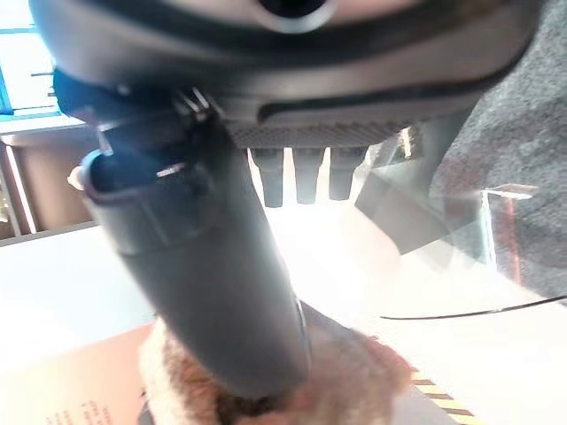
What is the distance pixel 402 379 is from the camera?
10.8 centimetres

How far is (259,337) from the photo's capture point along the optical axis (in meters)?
0.08

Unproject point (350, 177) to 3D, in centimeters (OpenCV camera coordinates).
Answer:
(3.3, -2.1, 13.0)

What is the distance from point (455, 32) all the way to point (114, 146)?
6.1 cm

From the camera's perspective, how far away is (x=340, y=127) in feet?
0.21

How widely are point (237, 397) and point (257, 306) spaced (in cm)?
6.2

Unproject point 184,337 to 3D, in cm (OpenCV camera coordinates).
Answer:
(-2.7, 3.3, 7.4)

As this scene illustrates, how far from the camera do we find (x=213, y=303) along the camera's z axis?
6.8 cm

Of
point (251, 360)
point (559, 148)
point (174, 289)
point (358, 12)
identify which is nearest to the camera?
point (358, 12)

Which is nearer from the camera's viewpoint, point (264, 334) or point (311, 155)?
point (264, 334)

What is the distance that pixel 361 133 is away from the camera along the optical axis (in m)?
0.07

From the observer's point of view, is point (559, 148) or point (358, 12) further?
point (559, 148)

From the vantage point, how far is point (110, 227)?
54 millimetres

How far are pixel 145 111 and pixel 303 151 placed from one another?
2.89 inches

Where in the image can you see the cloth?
(345,390)

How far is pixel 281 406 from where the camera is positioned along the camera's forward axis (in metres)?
0.11

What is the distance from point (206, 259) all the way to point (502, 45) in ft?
0.22

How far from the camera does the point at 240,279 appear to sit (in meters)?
0.07
